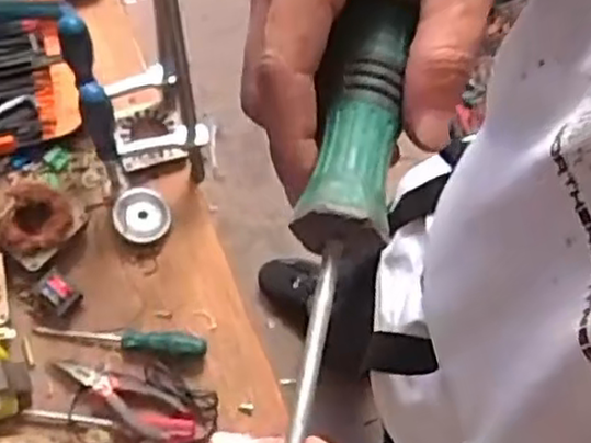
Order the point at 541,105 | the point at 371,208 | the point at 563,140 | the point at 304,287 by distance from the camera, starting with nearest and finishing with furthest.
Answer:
the point at 371,208, the point at 563,140, the point at 541,105, the point at 304,287

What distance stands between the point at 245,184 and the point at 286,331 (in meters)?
0.342

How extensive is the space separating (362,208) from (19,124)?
0.766 meters

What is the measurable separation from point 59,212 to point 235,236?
0.817 meters

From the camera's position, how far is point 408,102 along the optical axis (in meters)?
0.244

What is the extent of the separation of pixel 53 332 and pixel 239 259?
0.801m

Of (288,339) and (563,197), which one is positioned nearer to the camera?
(563,197)

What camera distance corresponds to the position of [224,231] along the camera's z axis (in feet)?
5.421

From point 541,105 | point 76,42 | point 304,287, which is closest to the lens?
point 541,105

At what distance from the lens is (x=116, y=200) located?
88.5 cm

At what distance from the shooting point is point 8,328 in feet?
2.615

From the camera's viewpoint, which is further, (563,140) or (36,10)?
(36,10)

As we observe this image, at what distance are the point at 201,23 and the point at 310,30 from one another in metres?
1.700

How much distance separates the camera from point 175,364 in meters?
0.830

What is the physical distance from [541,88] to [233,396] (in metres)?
0.508

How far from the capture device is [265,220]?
1.684 metres

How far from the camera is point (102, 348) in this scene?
83.6cm

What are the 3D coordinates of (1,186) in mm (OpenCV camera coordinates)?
(-329, -39, 889)

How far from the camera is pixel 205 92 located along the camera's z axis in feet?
5.716

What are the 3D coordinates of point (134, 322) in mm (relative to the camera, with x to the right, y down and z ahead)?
(-170, 107, 836)

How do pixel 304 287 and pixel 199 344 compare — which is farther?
pixel 304 287

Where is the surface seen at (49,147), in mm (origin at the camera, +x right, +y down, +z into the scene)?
(-278, -84, 900)

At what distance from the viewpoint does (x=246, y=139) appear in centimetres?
172.6
